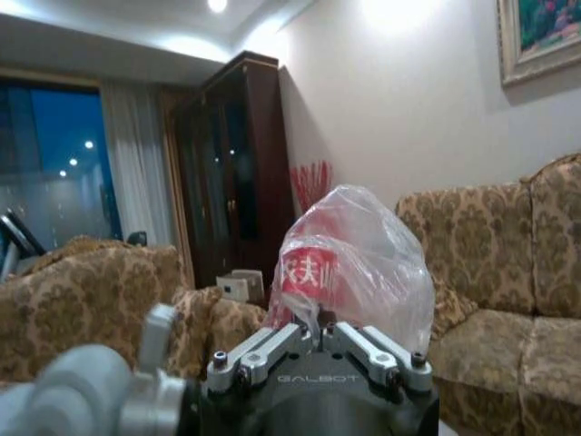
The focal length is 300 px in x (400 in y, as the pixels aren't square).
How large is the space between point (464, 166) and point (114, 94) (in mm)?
3785

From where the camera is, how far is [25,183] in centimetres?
306.0

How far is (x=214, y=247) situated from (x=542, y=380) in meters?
3.004

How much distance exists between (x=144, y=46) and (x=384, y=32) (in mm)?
2190

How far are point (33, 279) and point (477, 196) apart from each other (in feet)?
7.728

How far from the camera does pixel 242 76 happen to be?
8.997 ft

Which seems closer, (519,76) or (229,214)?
(519,76)

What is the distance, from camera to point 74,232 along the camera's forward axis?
3279 mm

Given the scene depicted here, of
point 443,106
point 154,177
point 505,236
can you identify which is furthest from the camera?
point 154,177

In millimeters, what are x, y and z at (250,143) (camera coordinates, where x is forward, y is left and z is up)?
(2790, 404, 572)

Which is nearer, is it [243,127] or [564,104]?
[564,104]

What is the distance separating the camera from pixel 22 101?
3.059 m

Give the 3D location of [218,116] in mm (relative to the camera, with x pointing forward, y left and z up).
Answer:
(3109, 787, 855)

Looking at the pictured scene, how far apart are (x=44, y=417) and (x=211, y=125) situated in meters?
3.172

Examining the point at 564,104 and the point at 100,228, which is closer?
the point at 564,104

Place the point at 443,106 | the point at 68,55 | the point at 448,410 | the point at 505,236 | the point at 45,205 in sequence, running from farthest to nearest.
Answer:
the point at 45,205 > the point at 68,55 > the point at 443,106 > the point at 505,236 > the point at 448,410

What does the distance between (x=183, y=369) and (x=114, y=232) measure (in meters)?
2.755

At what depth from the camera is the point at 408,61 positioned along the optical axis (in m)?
2.137

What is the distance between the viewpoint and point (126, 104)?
11.922 feet

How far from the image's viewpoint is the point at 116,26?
8.560 ft

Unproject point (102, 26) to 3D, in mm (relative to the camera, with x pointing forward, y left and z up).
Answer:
(2533, 1654, 1288)

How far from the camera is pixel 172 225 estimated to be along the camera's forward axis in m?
3.928

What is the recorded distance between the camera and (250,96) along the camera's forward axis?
272.1 cm
